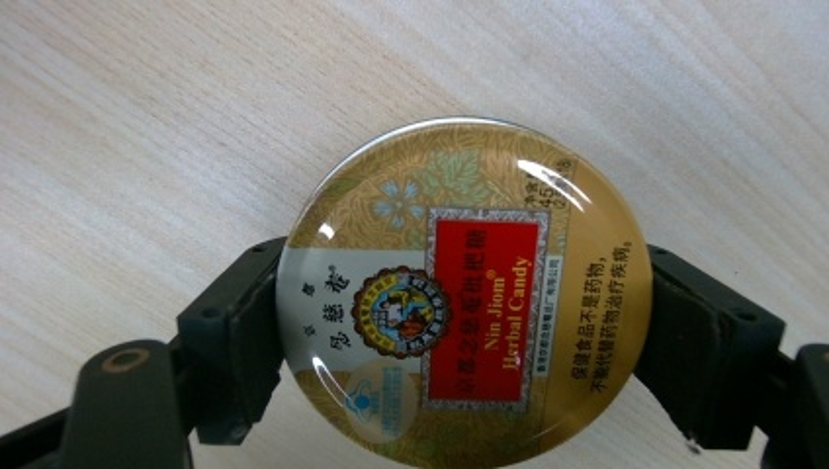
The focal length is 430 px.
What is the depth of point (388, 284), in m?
0.067
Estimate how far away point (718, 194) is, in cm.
9.6
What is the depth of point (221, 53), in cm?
9.0
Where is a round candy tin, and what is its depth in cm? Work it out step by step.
Location: (460, 294)
Endpoints: (278, 293), (650, 293)
Apparent size = 650 − 278 = 372 px
Actual size ≈ 6.0 cm
Distance = focal length × actual size ÷ apparent size = 430 × 6.0 ÷ 372 = 6.9 cm
